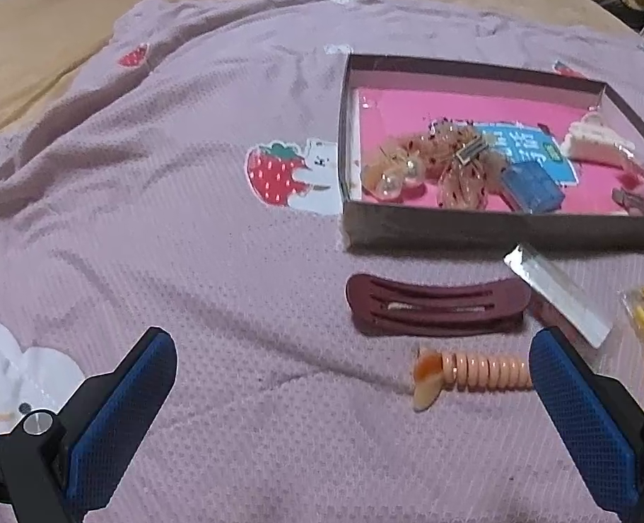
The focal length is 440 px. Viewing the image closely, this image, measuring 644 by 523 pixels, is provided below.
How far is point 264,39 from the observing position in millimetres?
483

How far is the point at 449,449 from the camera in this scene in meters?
0.195

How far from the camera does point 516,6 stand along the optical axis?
689 mm

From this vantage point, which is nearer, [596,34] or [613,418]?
[613,418]

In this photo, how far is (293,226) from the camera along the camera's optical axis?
0.960ft

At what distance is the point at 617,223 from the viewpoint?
0.820 ft

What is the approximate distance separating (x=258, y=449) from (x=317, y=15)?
0.554 metres

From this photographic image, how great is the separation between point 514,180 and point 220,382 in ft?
0.774

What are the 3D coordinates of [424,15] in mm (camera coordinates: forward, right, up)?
(567, 152, 369)

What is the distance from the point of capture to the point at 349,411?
0.209 metres

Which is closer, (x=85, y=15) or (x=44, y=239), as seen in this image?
(x=44, y=239)

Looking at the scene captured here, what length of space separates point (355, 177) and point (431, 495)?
23.0 centimetres

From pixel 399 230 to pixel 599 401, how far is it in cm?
19.8

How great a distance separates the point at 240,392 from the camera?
214mm

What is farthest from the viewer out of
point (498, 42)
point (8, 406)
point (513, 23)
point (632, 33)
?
point (632, 33)

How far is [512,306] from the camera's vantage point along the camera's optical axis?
0.227 metres

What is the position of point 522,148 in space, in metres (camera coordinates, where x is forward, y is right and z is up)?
(0.349, 0.178, 0.098)
